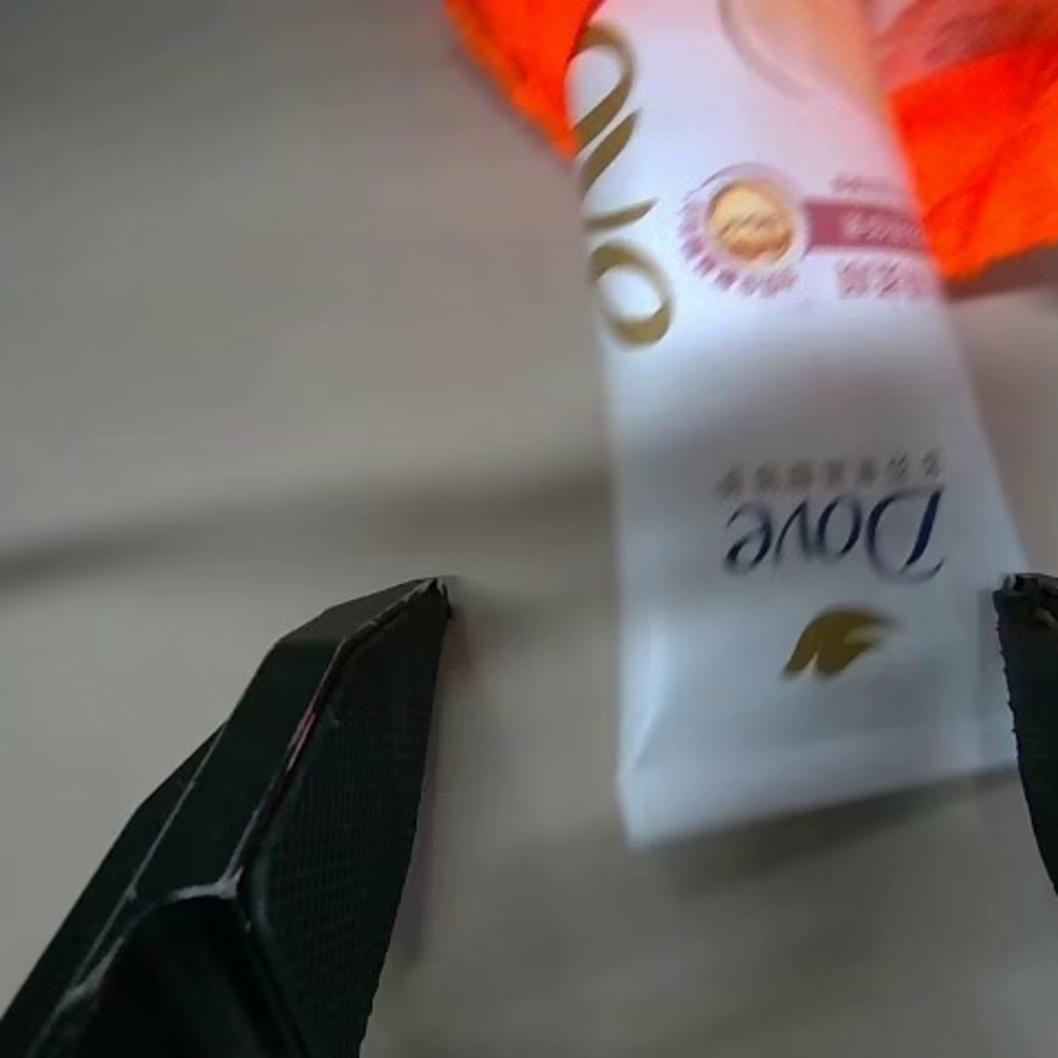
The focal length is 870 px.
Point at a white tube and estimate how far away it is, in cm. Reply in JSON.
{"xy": [772, 472], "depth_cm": 9.7}
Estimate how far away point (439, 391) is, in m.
0.11
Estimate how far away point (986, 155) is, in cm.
12.4
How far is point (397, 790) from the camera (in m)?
0.08
